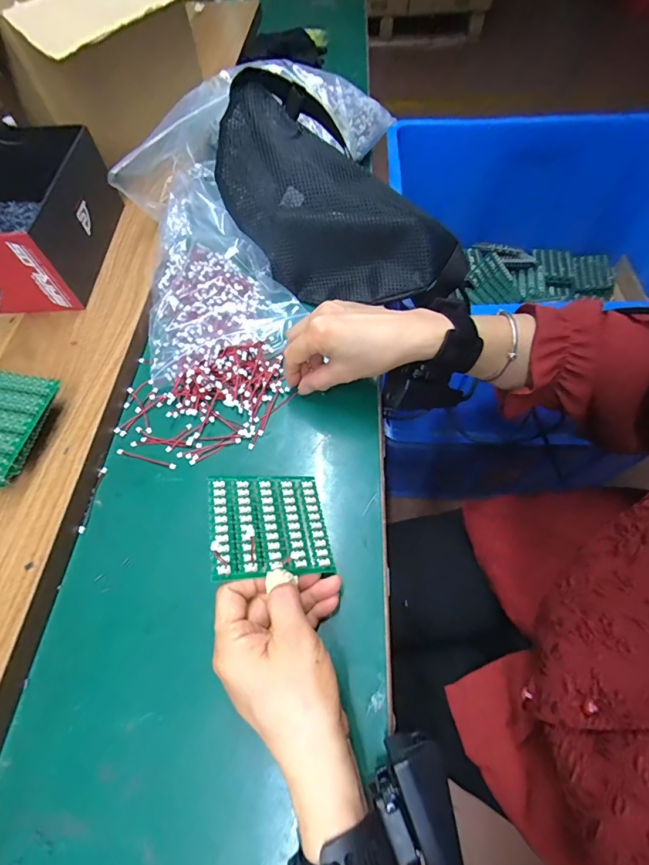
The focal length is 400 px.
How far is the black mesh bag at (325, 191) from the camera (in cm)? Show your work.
Edges: (232, 81), (449, 297)
Physical size ≈ 32.5 cm
Apparent size = √((449 - 232)² + (297 - 81)²) = 306 px
Distance from the camera = focal length · physical size / apparent size = 400 · 32.5 / 306 = 42.5 cm
